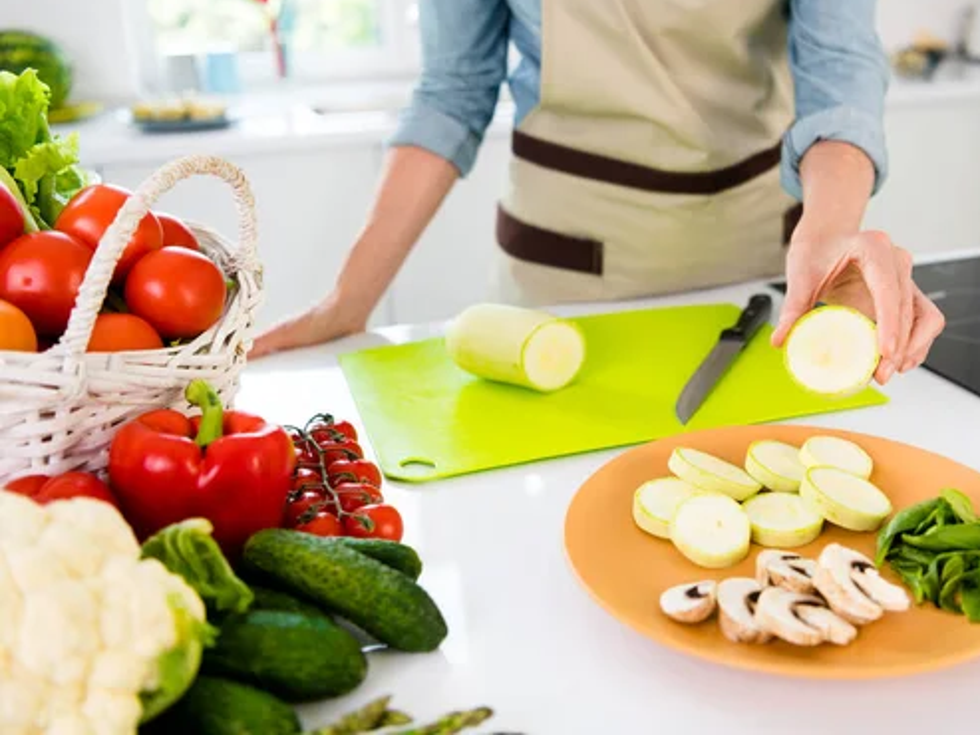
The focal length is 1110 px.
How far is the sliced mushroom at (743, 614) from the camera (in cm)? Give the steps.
Edge pixels: (742, 577), (742, 642)
Physical span: about 3.9 cm
Span in the image = 642 - 577 = 65 px
Distance from the camera = focal length * physical span / span in the image = 1110 * 3.9 / 65 = 66.6 cm
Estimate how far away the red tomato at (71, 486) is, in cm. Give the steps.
Edge pixels: (36, 498), (115, 499)
Physical span: about 4.8 cm
Span in the image = sqrt((115 - 36)^2 + (499 - 498)^2) = 79 px
Distance from the camera = focal length * physical span / span in the image = 1110 * 4.8 / 79 = 67.4 cm
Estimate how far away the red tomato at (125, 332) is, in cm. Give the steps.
Edge pixels: (87, 344), (163, 344)
Physical span: about 5.1 cm
Span in the image = 163 - 87 = 76 px
Distance from the camera = focal length * physical span / span in the image = 1110 * 5.1 / 76 = 74.5 cm
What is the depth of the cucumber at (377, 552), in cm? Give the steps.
Edge pixels: (337, 537), (419, 577)
Physical span: about 5.9 cm
Span in the image = sqrt((419 - 337)^2 + (577 - 537)^2) = 91 px
Distance from the camera = focal length * physical span / span in the image = 1110 * 5.9 / 91 = 72.0 cm
